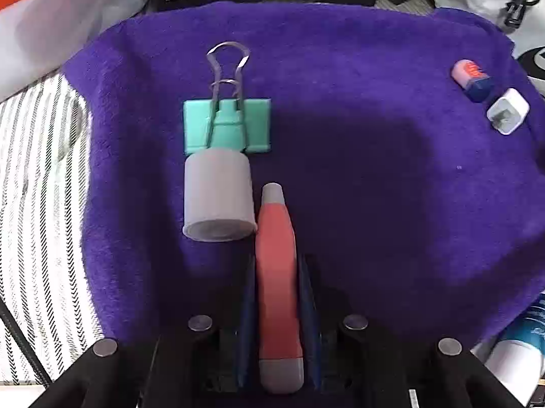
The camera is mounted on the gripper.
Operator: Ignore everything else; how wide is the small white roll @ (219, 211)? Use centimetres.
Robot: It measures about 2.7 cm.
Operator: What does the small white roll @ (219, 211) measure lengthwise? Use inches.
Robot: It's about 1.5 in long.
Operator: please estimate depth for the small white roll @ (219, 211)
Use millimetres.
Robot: 113 mm from the camera.
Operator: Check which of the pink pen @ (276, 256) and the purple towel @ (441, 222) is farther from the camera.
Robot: The purple towel is the farther one.
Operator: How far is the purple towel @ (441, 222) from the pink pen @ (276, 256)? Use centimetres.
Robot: Straight line: 9.9 cm.
